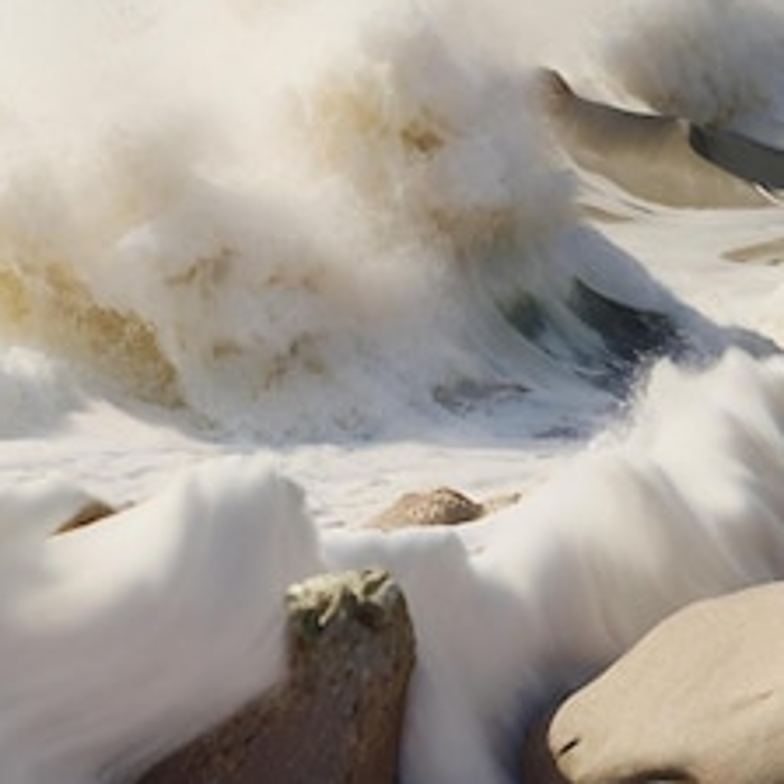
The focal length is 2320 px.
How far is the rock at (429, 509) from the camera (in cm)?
510.7
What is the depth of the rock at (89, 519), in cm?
258.6
